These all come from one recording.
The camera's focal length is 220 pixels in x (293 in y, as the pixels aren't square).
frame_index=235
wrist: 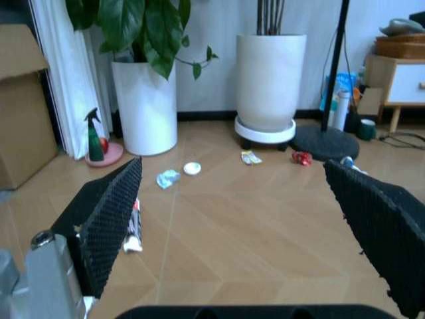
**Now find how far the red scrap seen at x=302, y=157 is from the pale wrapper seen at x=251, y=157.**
~0.28 m

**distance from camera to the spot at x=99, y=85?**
~1.37 m

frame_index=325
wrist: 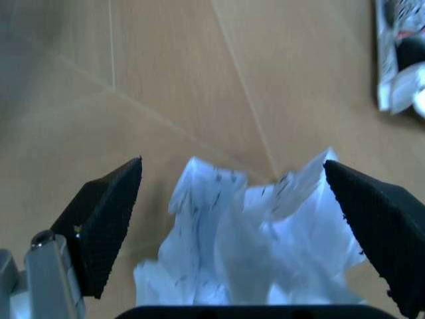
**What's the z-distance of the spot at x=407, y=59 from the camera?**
~0.20 m

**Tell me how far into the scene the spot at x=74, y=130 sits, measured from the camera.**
~0.22 m

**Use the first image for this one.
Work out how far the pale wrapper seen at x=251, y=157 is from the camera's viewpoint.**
~1.27 m

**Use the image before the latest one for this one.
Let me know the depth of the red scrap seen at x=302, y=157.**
~1.20 m

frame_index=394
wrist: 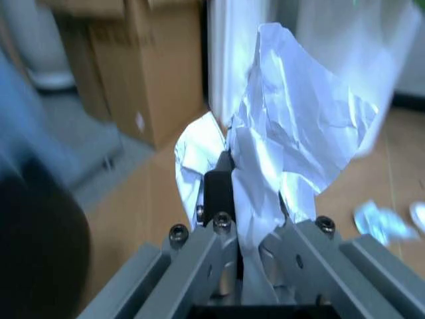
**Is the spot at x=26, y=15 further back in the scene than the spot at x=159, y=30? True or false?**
True

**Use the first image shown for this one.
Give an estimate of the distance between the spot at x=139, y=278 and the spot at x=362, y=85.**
~1.81 m

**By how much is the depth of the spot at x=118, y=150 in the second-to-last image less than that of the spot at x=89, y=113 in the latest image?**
0.85 m

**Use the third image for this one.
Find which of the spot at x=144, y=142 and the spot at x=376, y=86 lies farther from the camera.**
The spot at x=144, y=142

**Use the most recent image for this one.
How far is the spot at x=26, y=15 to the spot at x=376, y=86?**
~1.52 m

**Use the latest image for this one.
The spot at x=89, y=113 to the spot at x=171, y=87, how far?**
~0.50 m

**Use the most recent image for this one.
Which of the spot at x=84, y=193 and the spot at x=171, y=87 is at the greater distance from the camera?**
The spot at x=171, y=87

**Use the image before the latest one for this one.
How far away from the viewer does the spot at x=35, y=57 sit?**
~0.27 m

